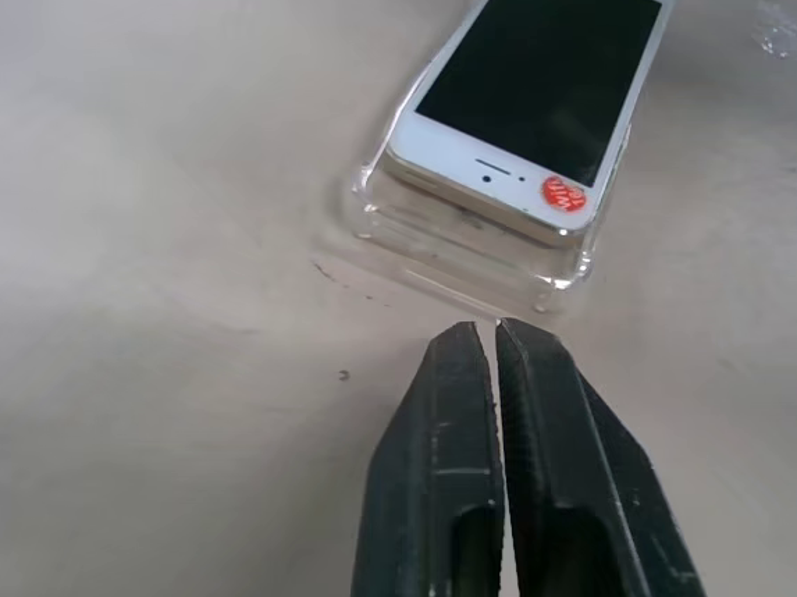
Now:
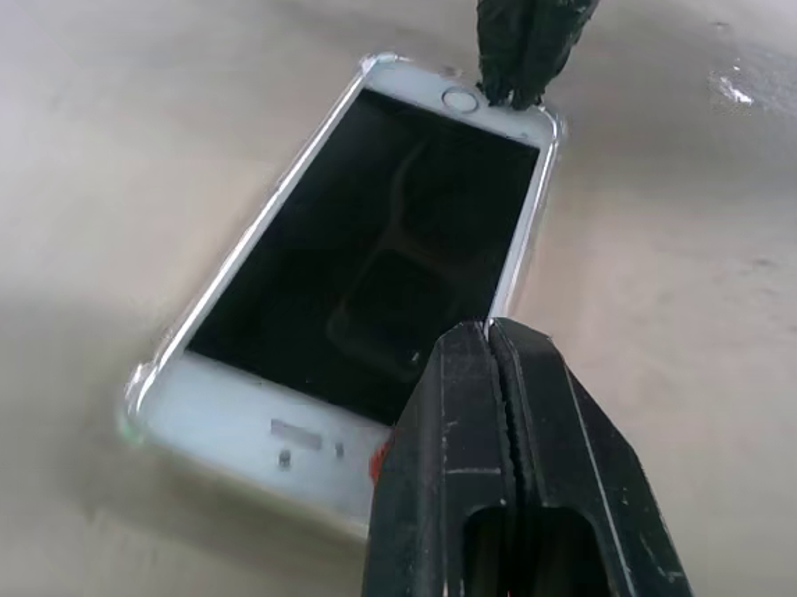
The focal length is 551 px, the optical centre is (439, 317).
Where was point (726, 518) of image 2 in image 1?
[769, 328]
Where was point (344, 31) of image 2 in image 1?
out of view
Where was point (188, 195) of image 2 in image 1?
[352, 77]
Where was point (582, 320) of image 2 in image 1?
[658, 193]
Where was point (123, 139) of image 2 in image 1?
[294, 33]
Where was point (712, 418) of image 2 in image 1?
[757, 266]
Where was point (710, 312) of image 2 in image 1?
[754, 199]
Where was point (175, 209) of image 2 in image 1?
[345, 85]
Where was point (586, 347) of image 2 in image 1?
[662, 210]
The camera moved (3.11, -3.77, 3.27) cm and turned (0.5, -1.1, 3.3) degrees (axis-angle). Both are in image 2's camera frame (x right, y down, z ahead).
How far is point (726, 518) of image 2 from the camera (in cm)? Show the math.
Same point in image 1: (769, 328)
Lens distortion: small
Without the rotation = (769, 328) rotated by (-0.5, 1.1, -3.3) degrees = (784, 313)
Disparity in y = 313 - 518 = -205 px
Pixels from centre = 313 - 317 = -4 px
Depth = (focal length · move down - pixels from centre · move ahead) / disparity = (551 · (-3.77) - (-4) · 3.27) / (-205) = (-2077.27 - (-13.08)) / (-205) = -2064.19 / (-205) = 10.1 cm
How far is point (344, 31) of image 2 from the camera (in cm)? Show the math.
Same point in image 1: out of view, so can't triangulate
Depth ≈ 16.6 cm
